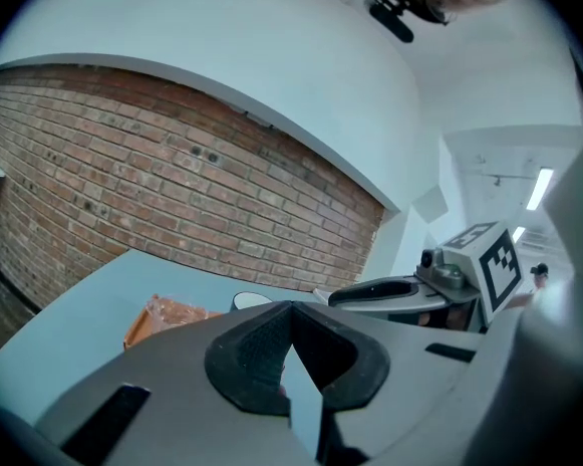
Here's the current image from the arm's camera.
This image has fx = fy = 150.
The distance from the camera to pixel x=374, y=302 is five inches.
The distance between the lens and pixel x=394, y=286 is six inches.
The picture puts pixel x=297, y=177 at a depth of twenty-six inches.
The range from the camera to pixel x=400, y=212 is thirty-three inches.
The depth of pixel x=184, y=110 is sixteen inches.
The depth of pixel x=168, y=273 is sixteen inches.
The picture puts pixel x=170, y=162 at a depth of seventeen inches.
